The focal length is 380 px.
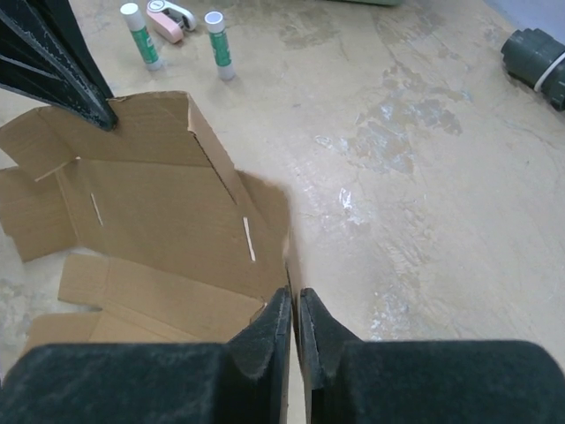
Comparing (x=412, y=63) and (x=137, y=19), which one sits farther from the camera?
(x=412, y=63)

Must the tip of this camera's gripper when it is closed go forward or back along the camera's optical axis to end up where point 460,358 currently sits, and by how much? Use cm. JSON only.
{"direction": "back", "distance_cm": 11.4}

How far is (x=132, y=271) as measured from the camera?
33.5cm

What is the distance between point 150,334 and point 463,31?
534 mm

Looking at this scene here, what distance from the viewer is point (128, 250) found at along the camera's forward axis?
0.333 metres

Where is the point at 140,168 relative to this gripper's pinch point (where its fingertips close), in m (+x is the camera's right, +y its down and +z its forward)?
(-0.101, -0.058, 0.116)

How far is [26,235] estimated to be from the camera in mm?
366

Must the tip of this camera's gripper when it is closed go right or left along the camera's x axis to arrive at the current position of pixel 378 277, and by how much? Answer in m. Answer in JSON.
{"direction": "right", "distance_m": 0.087}

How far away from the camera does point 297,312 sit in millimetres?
121

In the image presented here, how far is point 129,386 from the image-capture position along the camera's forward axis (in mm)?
33

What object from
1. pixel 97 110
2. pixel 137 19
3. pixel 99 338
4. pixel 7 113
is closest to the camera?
pixel 97 110

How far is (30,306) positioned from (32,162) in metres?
0.144

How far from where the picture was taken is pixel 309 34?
522 millimetres

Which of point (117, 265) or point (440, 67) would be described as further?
point (440, 67)

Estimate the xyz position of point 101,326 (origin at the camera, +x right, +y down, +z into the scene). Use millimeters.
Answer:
(-155, 98, 334)

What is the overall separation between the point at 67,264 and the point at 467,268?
14.95 inches

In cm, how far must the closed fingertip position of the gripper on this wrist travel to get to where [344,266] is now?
23.0

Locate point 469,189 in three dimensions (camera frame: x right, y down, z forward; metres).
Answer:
(0.201, -0.024, 0.402)

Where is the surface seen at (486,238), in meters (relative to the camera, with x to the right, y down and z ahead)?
(0.206, 0.026, 0.375)

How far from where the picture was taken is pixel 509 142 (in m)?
0.426

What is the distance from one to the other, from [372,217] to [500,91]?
0.809ft

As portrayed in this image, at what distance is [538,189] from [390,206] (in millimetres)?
163

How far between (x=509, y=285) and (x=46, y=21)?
408 mm

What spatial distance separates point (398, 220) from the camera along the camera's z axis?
389mm

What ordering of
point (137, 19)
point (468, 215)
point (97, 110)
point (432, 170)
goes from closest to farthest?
point (97, 110), point (468, 215), point (432, 170), point (137, 19)

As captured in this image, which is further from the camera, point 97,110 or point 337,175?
point 337,175

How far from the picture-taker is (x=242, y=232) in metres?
0.223
